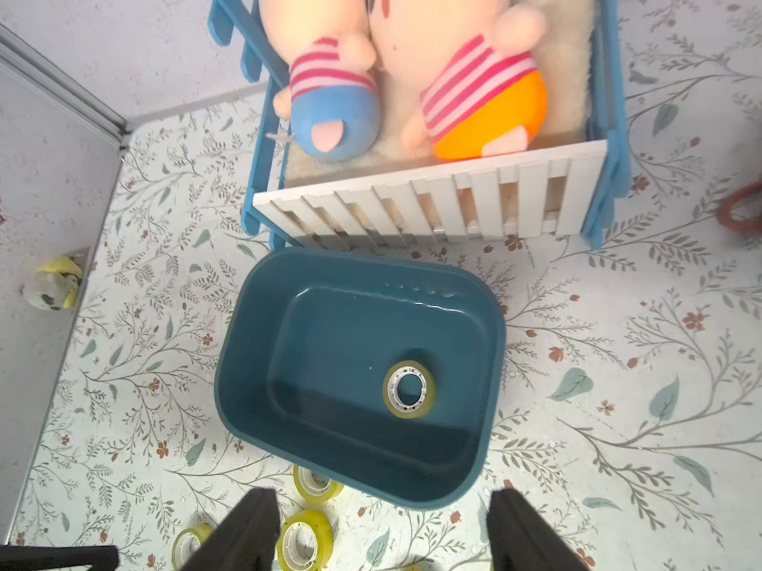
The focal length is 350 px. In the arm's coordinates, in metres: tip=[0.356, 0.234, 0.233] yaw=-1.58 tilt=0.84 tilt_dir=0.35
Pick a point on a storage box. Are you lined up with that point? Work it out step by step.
Storage box: at (335, 350)
Going straight down, the gripper lands at: (469, 465)
Error right in the picture ≈ -0.137 m
Error up in the picture ≈ 0.092 m
Picture right, in the arm's axes = (cos(yaw), sin(yaw)) = (cos(-1.58), sin(-1.58)) = (-0.009, -1.000)
Picture up, in the arm's axes = (-sin(yaw), cos(yaw)) = (1.000, -0.009)
Move = error right * picture right + error up * picture up = -0.137 * (-0.009, -1.000) + 0.092 * (1.000, -0.009) = (0.093, 0.136) m
New position = tip + move = (0.356, 0.234) + (0.093, 0.136) = (0.449, 0.370) m
Distance to move = sqrt(0.093^2 + 0.136^2) = 0.165 m
Lined up (within 0.02 m)? 0.165 >= 0.02, so no
